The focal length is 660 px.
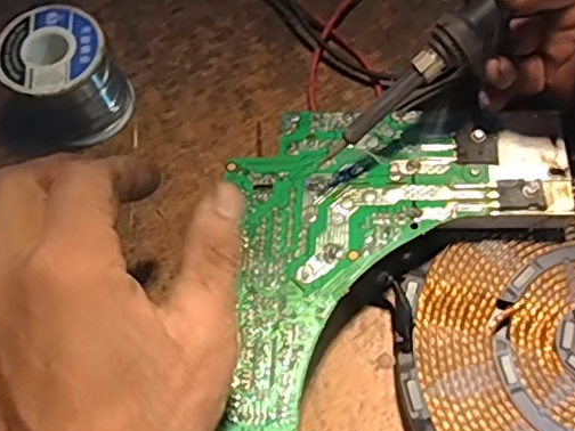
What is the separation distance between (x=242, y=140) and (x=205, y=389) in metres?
0.169

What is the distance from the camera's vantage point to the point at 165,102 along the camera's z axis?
0.377m

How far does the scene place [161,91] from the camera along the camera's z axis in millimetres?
380

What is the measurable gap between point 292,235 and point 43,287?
0.393 feet

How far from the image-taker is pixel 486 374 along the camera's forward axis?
28.8 centimetres

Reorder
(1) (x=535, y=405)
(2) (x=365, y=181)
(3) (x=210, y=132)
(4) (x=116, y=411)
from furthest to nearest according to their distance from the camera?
(3) (x=210, y=132), (2) (x=365, y=181), (1) (x=535, y=405), (4) (x=116, y=411)

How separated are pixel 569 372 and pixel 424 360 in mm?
66

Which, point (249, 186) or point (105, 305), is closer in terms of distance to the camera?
point (105, 305)

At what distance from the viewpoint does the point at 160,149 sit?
36.7 centimetres

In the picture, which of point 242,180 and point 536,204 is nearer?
point 536,204

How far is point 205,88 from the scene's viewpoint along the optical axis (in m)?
0.379

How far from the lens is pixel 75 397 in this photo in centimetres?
21.2

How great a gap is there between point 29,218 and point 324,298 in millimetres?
120

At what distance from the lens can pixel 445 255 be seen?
314 mm

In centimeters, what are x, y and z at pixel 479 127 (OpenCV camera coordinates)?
(9.4, -4.3, 31.5)

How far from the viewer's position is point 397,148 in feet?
1.053

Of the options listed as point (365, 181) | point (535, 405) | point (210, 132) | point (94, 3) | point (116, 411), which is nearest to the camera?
point (116, 411)

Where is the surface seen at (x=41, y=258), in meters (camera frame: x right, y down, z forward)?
(-0.076, 0.013, 0.216)

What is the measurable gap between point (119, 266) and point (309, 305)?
0.091m

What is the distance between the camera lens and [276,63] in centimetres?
38.1

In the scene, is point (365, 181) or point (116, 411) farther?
point (365, 181)

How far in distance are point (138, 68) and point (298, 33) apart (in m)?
0.093

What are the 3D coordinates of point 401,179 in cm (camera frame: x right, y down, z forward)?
(5.5, -1.7, 31.2)
